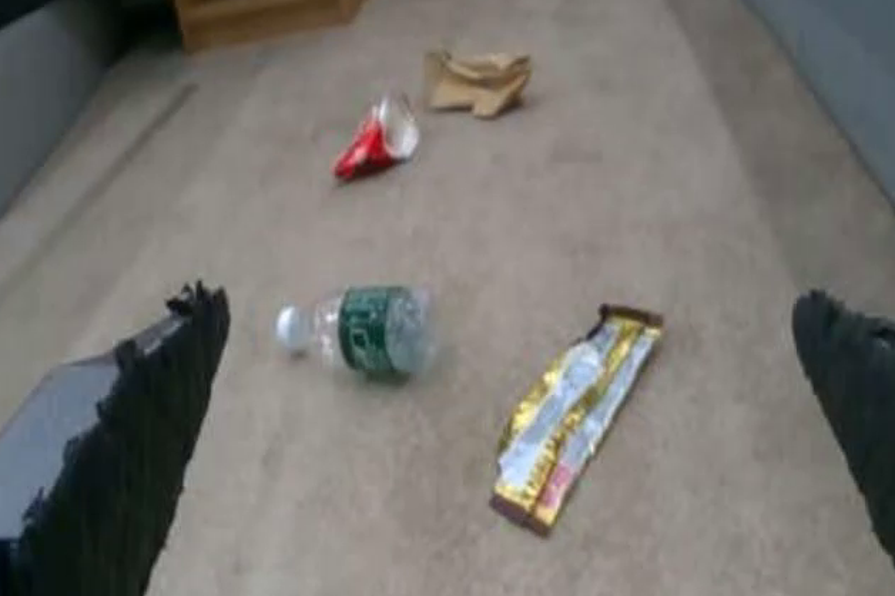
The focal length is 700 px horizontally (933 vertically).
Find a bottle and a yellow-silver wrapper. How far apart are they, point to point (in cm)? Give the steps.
Bottle: pixel (371, 331), depth: about 61.3 cm
Yellow-silver wrapper: pixel (556, 427), depth: about 55.3 cm
Gap across the image: about 16.4 cm
Depth gap = 61.3 - 55.3 = 6.0 cm
Distance = sqrt(gap across the image^2 + depth gap^2) = sqrt(16.4^2 + 6.0^2) = 17.5 cm
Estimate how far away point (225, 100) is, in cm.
132.7
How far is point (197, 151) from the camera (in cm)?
115.8
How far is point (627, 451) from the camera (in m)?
0.538
